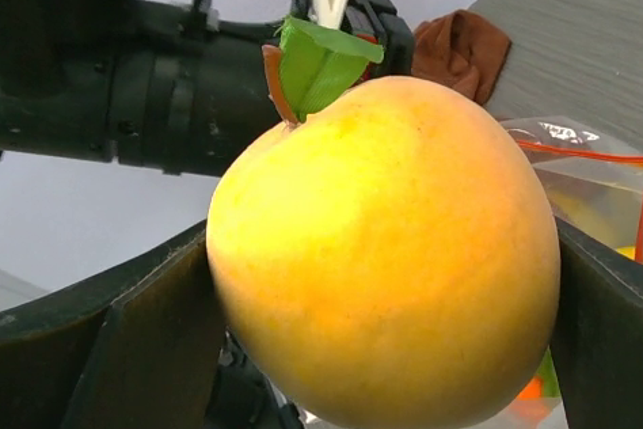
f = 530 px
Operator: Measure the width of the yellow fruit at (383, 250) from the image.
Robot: 2.7 inches
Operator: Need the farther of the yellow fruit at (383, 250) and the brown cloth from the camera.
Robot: the brown cloth
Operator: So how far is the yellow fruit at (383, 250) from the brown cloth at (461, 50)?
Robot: 24.3 inches
